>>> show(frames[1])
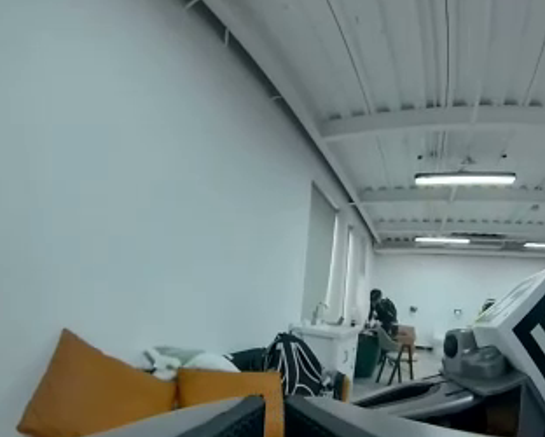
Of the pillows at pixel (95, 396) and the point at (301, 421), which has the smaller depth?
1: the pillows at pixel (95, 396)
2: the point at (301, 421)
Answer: 2
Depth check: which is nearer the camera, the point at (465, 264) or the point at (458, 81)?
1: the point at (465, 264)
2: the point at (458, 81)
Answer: 2
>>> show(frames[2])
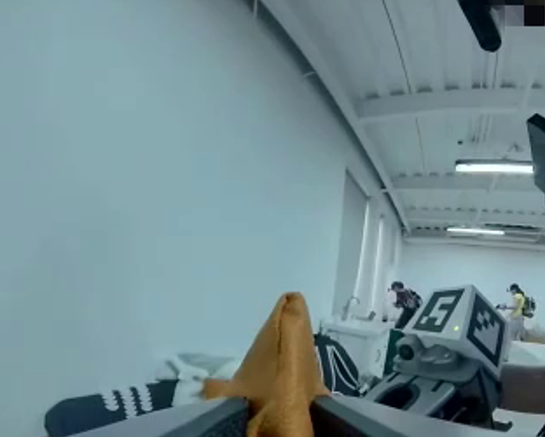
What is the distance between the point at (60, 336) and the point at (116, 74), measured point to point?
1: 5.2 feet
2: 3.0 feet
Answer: 2
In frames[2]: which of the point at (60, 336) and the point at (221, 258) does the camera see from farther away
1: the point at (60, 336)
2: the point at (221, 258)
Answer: 2
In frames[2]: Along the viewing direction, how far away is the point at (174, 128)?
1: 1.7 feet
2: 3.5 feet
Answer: 2
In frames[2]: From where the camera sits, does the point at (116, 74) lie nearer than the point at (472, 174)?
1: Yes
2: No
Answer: 1
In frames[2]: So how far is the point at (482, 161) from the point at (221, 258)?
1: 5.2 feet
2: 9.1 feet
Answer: 2
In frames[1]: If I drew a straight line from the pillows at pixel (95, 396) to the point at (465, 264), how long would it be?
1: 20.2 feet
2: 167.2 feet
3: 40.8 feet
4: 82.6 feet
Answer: 1
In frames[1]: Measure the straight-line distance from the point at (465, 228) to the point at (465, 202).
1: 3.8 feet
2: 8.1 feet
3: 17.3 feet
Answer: 1
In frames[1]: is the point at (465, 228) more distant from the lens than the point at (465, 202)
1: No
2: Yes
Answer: 2
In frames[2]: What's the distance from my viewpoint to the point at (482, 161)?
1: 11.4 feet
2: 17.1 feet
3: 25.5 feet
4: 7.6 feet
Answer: 4
